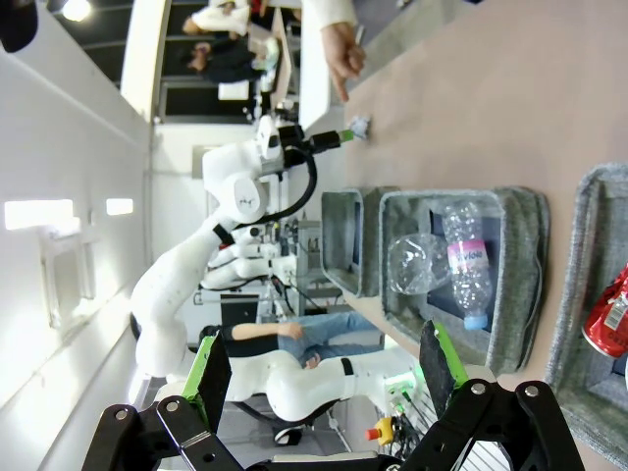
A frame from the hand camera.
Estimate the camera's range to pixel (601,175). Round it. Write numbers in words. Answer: twenty-two centimetres
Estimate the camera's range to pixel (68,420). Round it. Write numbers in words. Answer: two hundred eight centimetres
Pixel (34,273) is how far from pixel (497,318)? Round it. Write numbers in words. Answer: two hundred seventy-one centimetres
